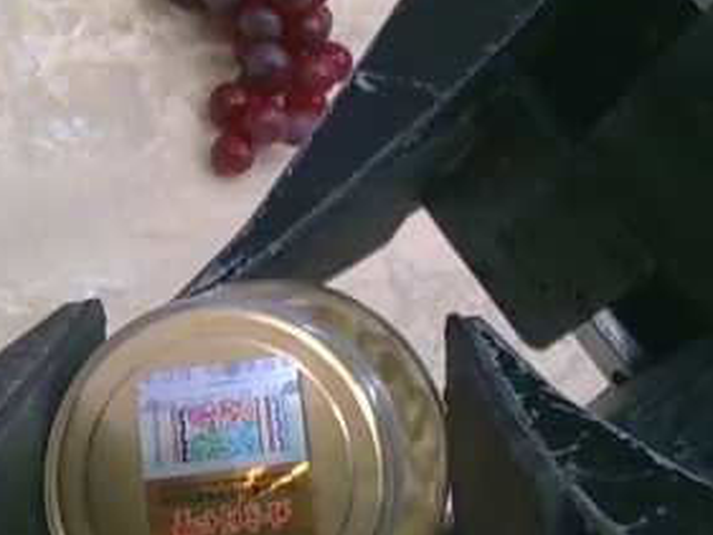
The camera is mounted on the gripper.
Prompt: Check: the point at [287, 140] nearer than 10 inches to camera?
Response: no

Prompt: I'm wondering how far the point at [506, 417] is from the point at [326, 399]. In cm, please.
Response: approx. 2.0 centimetres

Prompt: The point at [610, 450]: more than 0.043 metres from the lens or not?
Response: yes

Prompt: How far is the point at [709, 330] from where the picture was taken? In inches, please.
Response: approx. 5.9 inches

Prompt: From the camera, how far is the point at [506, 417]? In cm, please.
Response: approx. 10.9 centimetres

